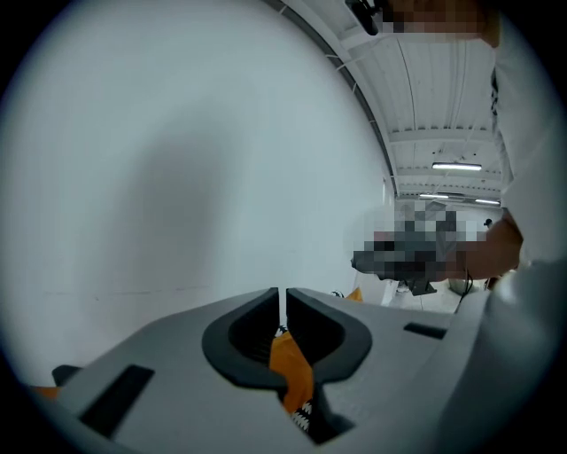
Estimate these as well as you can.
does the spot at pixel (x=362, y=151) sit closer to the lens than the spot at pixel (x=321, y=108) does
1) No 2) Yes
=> 1
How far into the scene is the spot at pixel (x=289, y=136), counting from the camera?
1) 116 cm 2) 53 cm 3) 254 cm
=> 2
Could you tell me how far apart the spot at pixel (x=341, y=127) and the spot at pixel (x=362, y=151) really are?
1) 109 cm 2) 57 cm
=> 2
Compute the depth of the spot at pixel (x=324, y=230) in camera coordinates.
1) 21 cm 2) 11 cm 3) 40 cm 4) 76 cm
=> 4
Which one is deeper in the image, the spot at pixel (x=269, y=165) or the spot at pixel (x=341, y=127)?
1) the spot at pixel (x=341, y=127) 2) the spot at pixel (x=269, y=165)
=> 1
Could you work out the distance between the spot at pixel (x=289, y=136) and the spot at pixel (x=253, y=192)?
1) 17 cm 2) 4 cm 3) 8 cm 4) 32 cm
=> 4
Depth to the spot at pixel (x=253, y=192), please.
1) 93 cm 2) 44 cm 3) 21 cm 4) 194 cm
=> 2
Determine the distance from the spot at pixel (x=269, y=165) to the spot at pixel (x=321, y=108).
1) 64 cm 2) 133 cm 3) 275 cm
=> 1
